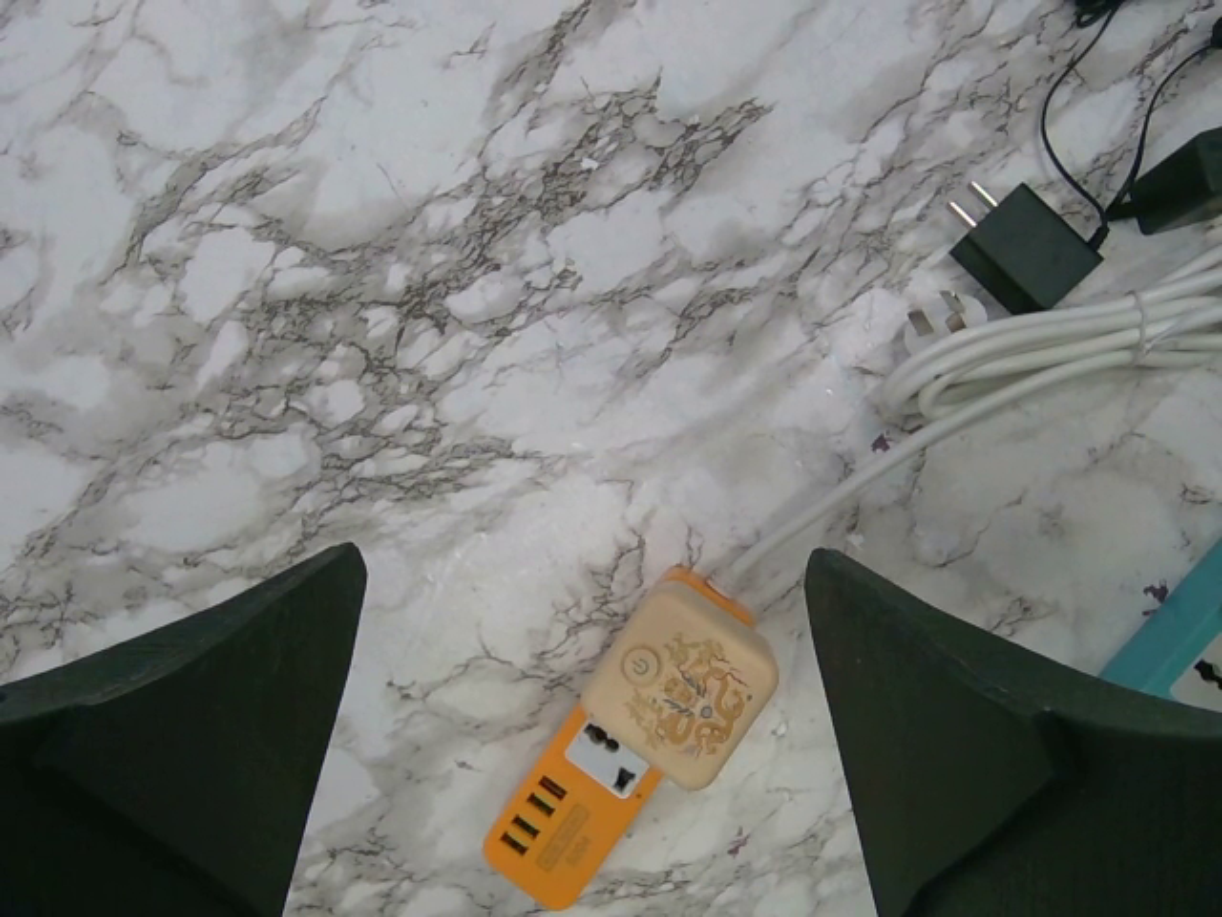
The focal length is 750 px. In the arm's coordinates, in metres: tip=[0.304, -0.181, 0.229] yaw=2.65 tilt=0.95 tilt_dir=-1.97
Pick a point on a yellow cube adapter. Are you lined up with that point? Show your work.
Yellow cube adapter: pixel (680, 686)
Spot straight below the gripper: (658, 538)
Offset right in the image ≈ 0.014 m
Offset up in the image ≈ -0.052 m
Image right, in the arm's axes = (cos(yaw), sin(yaw)) = (cos(2.65), sin(2.65)) = (-0.882, 0.472)
Image up, in the arm's axes = (-sin(yaw), cos(yaw)) = (-0.472, -0.882)
Move = offset right × image right + offset up × image up = 0.014 × (-0.882, 0.472) + (-0.052) × (-0.472, -0.882) = (0.012, 0.052) m
Target = tip + move = (0.304, -0.181) + (0.012, 0.052) = (0.316, -0.129) m
Length of the move = √(0.012² + 0.052²) = 0.053 m
Lined up (within 0.02 m)? 0.053 ≥ 0.02, so no
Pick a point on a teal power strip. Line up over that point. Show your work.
Teal power strip: pixel (1169, 660)
Spot straight below the gripper: (658, 538)
Offset right in the image ≈ 0.214 m
Offset up in the image ≈ -0.050 m
Image right, in the arm's axes = (cos(yaw), sin(yaw)) = (cos(2.65), sin(2.65)) = (-0.882, 0.472)
Image up, in the arm's axes = (-sin(yaw), cos(yaw)) = (-0.472, -0.882)
Move = offset right × image right + offset up × image up = 0.214 × (-0.882, 0.472) + (-0.050) × (-0.472, -0.882) = (-0.165, 0.145) m
Target = tip + move = (0.304, -0.181) + (-0.165, 0.145) = (0.139, -0.036) m
Length of the move = √((-0.165)² + 0.145²) = 0.220 m
Lined up to begin with (within 0.02 m)? 0.220 ≥ 0.02, so no
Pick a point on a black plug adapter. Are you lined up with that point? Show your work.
Black plug adapter: pixel (1024, 253)
Spot straight below the gripper: (658, 538)
Offset right in the image ≈ 0.160 m
Offset up in the image ≈ 0.122 m
Image right, in the arm's axes = (cos(yaw), sin(yaw)) = (cos(2.65), sin(2.65)) = (-0.882, 0.472)
Image up, in the arm's axes = (-sin(yaw), cos(yaw)) = (-0.472, -0.882)
Move = offset right × image right + offset up × image up = 0.160 × (-0.882, 0.472) + 0.122 × (-0.472, -0.882) = (-0.199, -0.032) m
Target = tip + move = (0.304, -0.181) + (-0.199, -0.032) = (0.105, -0.213) m
Length of the move = √((-0.199)² + (-0.032)²) = 0.202 m
Lined up (within 0.02 m)? 0.202 ≥ 0.02, so no
